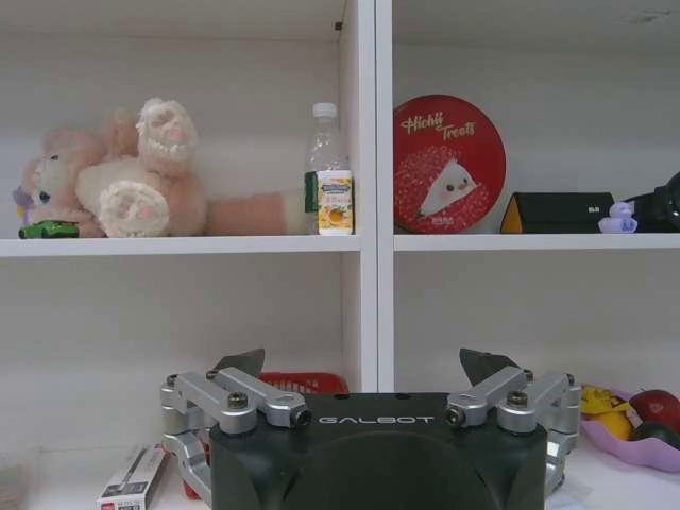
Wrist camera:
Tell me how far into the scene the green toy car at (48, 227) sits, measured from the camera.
approximately 496mm
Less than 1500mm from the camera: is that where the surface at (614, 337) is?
yes
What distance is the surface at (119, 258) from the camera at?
approximately 675mm
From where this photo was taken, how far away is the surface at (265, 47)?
approximately 677mm
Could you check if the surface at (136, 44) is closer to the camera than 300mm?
no
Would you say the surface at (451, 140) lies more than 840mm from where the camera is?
no
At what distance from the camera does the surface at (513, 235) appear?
approximately 493mm
